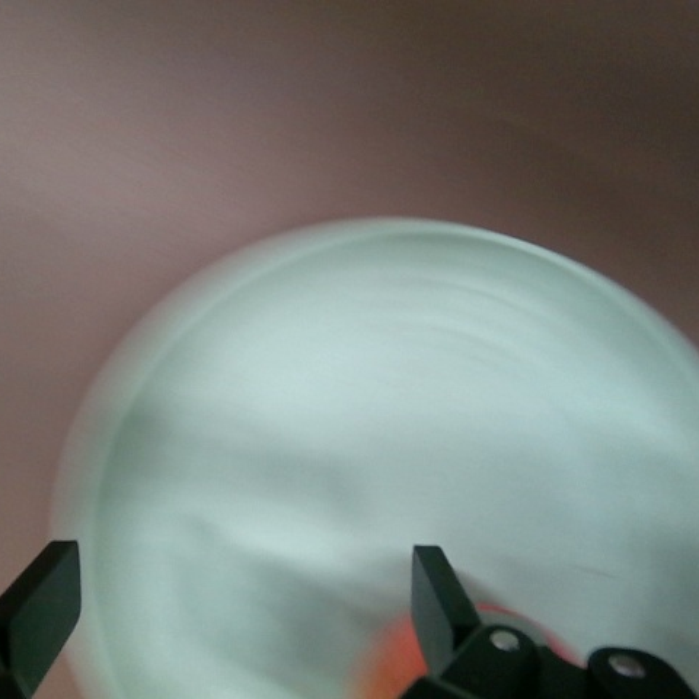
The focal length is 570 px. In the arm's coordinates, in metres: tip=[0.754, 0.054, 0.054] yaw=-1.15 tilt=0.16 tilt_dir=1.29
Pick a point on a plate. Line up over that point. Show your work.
Plate: pixel (360, 392)
Where the gripper would land: (273, 510)
Error right in the image ≈ 0.032 m
Error up in the image ≈ 0.044 m
Image right, in the arm's axes = (cos(yaw), sin(yaw)) = (cos(-1.15), sin(-1.15)) = (0.408, -0.913)
Image up, in the arm's axes = (-sin(yaw), cos(yaw)) = (0.913, 0.408)
Move = error right × image right + error up × image up = 0.032 × (0.408, -0.913) + 0.044 × (0.913, 0.408) = (0.053, -0.011) m
New position = tip + move = (0.754, 0.054) + (0.053, -0.011) = (0.807, 0.043) m
Length of the move = √(0.053² + (-0.011)²) = 0.054 m
Lined up already (within 0.02 m)? 0.054 ≥ 0.02, so no
